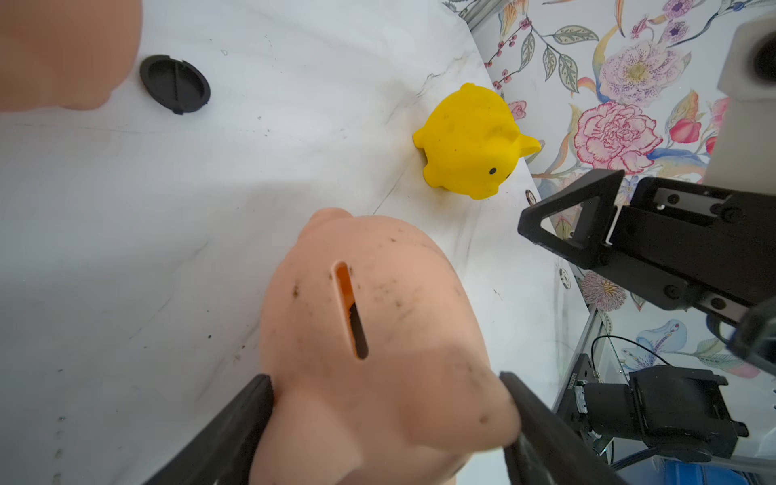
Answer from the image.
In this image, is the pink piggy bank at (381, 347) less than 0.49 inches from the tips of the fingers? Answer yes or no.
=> no
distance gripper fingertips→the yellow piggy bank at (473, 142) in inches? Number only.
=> 9.6
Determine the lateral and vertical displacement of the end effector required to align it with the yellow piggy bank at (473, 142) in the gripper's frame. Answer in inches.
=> right: 3.5; up: 1.7
